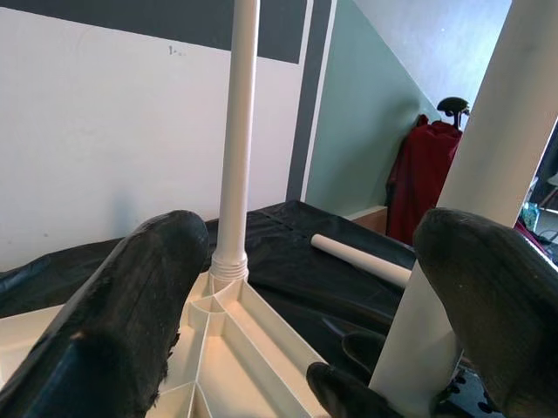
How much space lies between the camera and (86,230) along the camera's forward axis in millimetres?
541

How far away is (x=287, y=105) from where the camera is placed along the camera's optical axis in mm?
853

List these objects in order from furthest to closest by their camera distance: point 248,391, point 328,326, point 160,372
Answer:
1. point 328,326
2. point 248,391
3. point 160,372

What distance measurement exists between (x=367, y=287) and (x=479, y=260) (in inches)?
22.22

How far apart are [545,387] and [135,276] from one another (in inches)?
3.02

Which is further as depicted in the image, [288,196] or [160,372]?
[288,196]

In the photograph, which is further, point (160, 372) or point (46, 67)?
point (46, 67)

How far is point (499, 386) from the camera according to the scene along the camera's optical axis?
0.070 m

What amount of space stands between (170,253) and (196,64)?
0.608m

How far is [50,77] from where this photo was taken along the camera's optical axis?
45.2 cm

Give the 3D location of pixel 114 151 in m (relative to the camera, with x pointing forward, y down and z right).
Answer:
(0.546, -0.087, -0.261)

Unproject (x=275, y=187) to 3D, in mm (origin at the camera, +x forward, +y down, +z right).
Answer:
(892, -51, -19)

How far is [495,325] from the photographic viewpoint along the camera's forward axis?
6.9 centimetres

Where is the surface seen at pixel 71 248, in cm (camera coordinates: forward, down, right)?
(52.8, 6.2, -31.8)

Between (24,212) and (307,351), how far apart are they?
41.4cm

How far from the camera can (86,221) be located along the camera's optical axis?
1.766 feet

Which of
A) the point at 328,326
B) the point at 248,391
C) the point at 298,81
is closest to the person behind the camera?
the point at 248,391

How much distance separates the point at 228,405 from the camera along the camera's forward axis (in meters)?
0.316

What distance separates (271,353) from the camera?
38.7 cm

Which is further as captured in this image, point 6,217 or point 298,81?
point 298,81

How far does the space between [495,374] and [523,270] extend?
0.022 meters

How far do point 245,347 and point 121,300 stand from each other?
0.339 metres

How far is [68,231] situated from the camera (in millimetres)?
521
